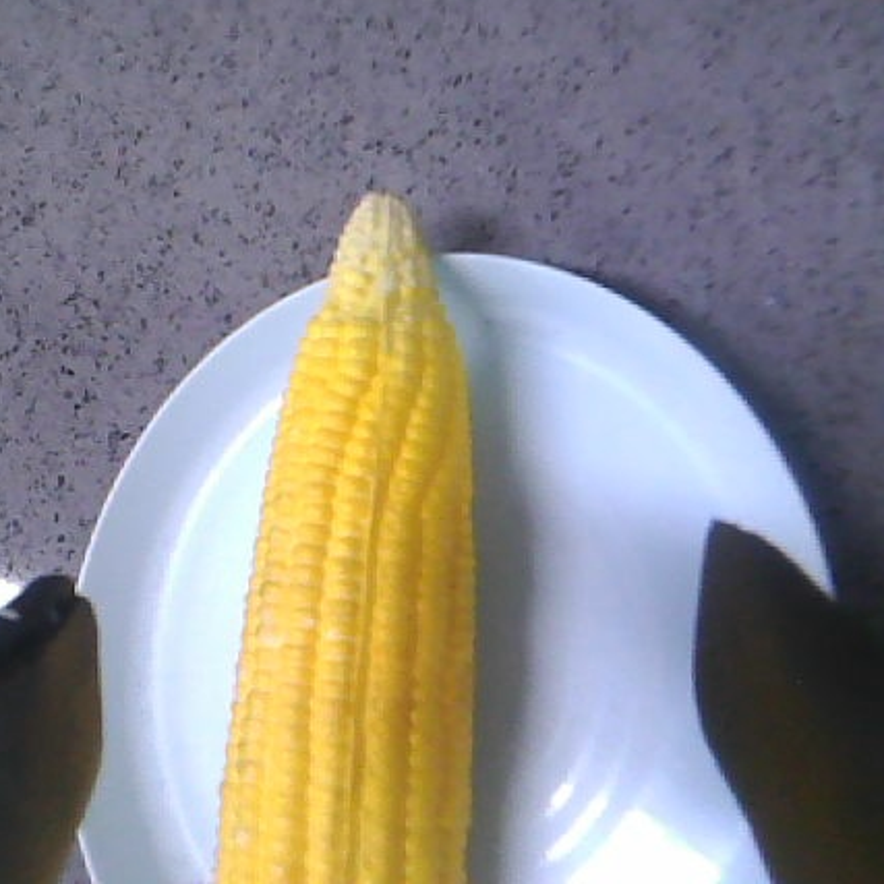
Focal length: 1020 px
From where this photo was taken, how far away is the corn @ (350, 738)?
A: 63 cm B: 28 cm C: 19 cm D: 42 cm
C: 19 cm
Find the left/right offset of the corn relative to the tips of the gripper. Round it.
Left by 1 cm.
Need the left-right offset of the plate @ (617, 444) wrt the fingertips.
A: right by 5 cm B: left by 5 cm
A: right by 5 cm
Along the tool's pointing axis, how far past the tip is the plate?
A: 10 cm B: 6 cm
A: 10 cm
on the wrist cam picture how far up or down is the corn from where the fingers aim
A: up by 6 cm B: down by 6 cm
B: down by 6 cm
